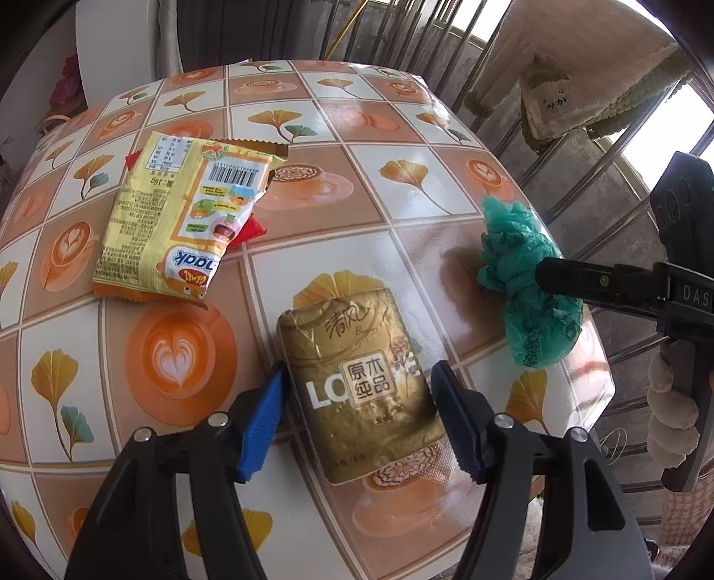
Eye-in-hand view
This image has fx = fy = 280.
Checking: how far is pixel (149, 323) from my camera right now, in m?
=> ~0.119m
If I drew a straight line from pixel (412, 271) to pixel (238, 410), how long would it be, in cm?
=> ~13.2cm
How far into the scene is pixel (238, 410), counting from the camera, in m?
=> ~0.081m
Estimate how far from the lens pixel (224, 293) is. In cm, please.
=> ~13.8cm
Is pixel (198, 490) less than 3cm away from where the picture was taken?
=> nope
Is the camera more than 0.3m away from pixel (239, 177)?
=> nope
